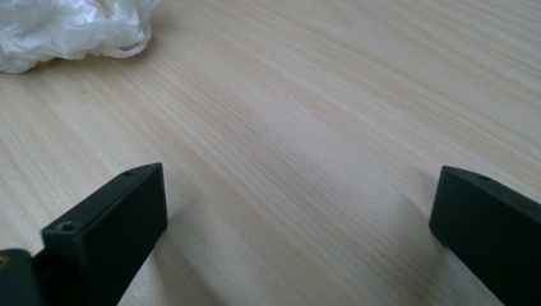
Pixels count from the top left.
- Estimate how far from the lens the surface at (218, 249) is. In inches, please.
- 3.7 in
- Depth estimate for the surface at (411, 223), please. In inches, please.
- 3.8 in
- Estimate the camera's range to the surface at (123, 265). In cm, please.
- 6.2 cm
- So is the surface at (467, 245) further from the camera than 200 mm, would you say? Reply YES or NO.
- NO
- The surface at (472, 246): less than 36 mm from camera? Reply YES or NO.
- NO
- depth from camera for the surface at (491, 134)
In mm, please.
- 114 mm
